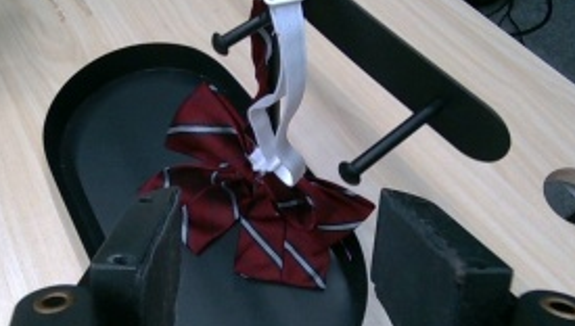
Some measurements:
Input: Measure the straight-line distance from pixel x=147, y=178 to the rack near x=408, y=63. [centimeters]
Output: My estimate is 23.8 centimeters.
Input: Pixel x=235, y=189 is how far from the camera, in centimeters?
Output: About 30.1 centimeters.
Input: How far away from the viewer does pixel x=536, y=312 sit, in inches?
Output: 2.7 inches.
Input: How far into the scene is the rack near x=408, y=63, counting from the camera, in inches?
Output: The depth is 6.2 inches.
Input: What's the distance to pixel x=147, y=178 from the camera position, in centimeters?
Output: Estimated at 33.8 centimeters.
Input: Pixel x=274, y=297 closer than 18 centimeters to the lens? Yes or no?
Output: No.
